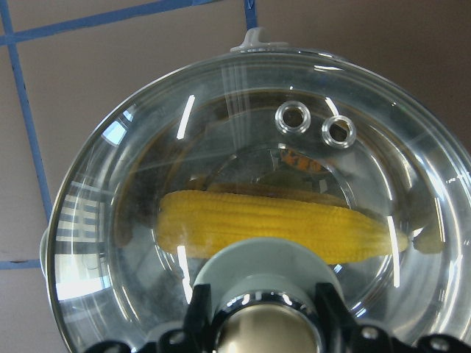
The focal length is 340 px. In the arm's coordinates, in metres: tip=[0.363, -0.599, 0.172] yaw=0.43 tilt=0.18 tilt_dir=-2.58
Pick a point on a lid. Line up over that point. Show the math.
Lid: pixel (125, 229)
Spot straight below the gripper: (263, 301)
Error right in the picture ≈ -0.098 m
Error up in the picture ≈ 0.016 m
Picture right, in the arm's axes = (cos(yaw), sin(yaw)) = (cos(0.43), sin(0.43)) = (0.909, 0.417)
Picture up, in the arm's axes = (-sin(yaw), cos(yaw)) = (-0.417, 0.909)
Move = error right · picture right + error up · picture up = -0.098 · (0.909, 0.417) + 0.016 · (-0.417, 0.909) = (-0.096, -0.026) m
New position = tip + move = (0.363, -0.599) + (-0.096, -0.026) = (0.267, -0.625) m
Distance to move = √((-0.096)² + (-0.026)²) = 0.099 m
Lined up already (within 0.02 m)? 0.099 ≥ 0.02, so no
